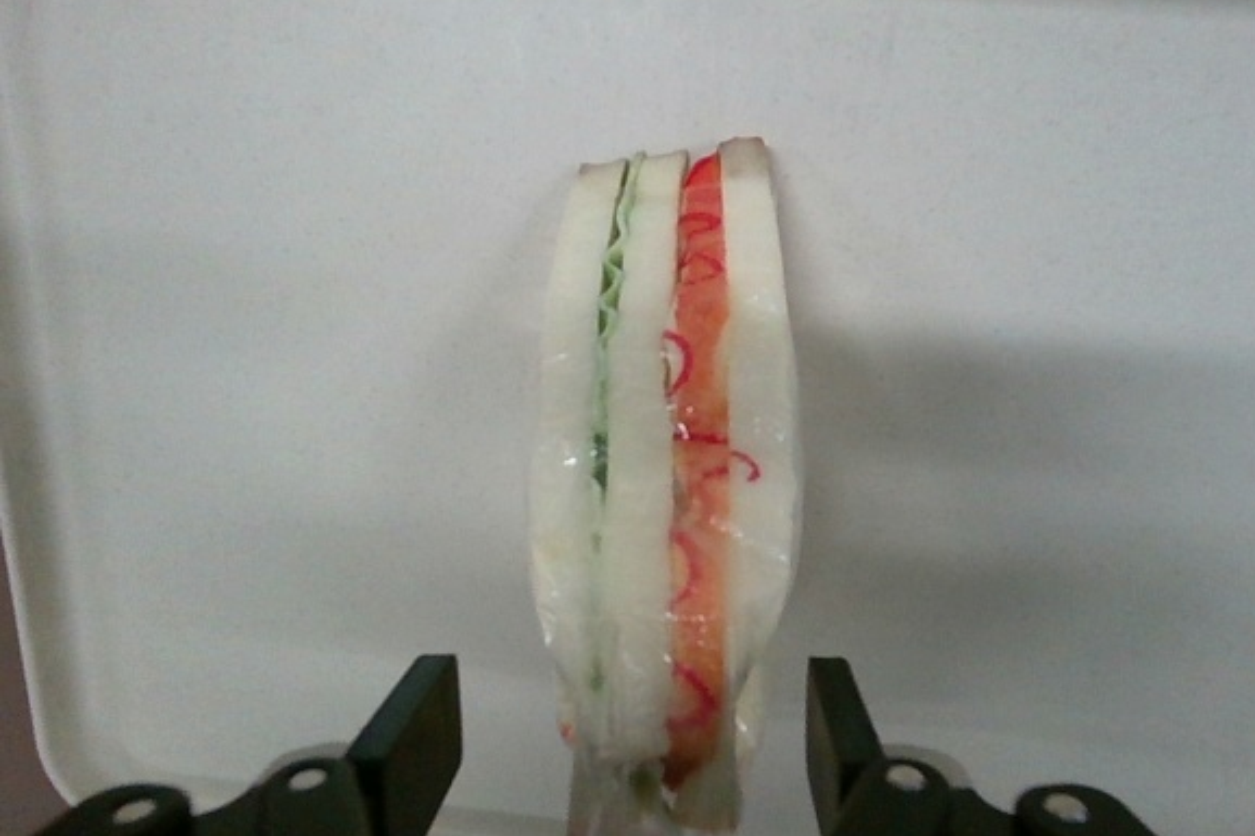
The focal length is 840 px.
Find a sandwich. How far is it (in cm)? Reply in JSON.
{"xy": [663, 513], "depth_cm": 15.2}
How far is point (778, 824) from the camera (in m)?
0.254
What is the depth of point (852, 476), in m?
0.223
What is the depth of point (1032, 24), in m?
0.192
